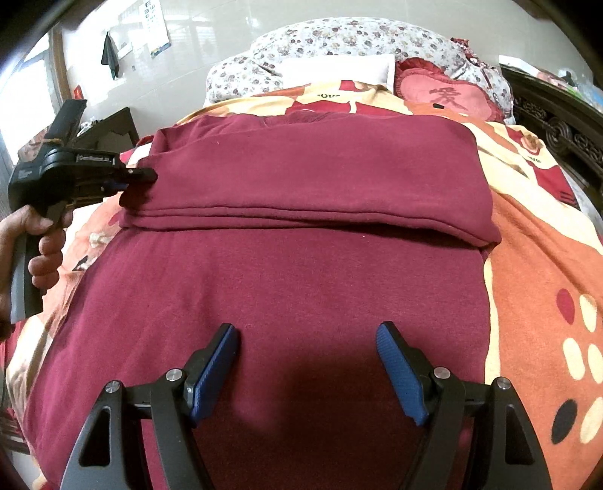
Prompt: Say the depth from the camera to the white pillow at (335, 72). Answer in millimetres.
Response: 573

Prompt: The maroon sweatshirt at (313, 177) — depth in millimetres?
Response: 159

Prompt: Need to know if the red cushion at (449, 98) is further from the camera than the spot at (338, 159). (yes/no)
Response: yes

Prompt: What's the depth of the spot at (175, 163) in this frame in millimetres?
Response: 195

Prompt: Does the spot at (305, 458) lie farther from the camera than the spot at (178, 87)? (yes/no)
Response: no

